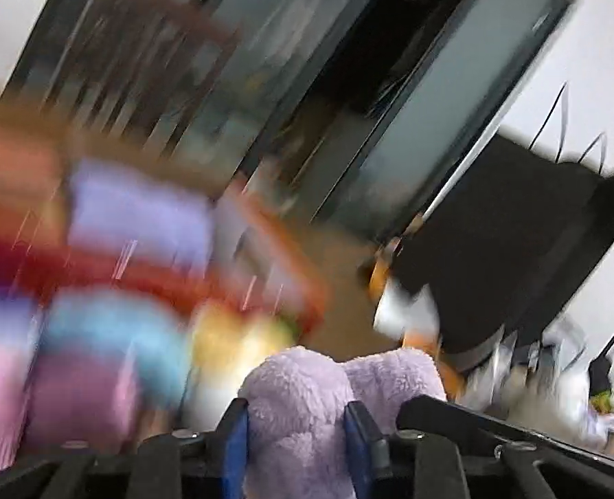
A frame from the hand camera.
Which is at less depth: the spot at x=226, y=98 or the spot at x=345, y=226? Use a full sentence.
Of the spot at x=226, y=98 and the spot at x=345, y=226, nearest the camera position is the spot at x=226, y=98.

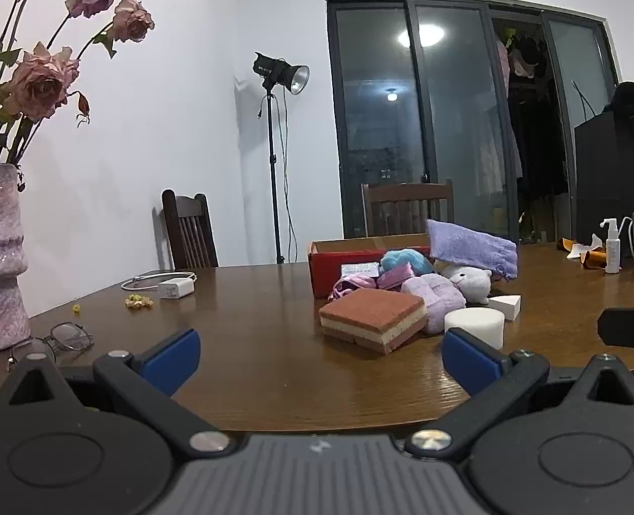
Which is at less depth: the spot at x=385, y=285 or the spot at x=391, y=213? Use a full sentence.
Of the spot at x=385, y=285 and the spot at x=391, y=213, nearest the camera position is the spot at x=385, y=285.

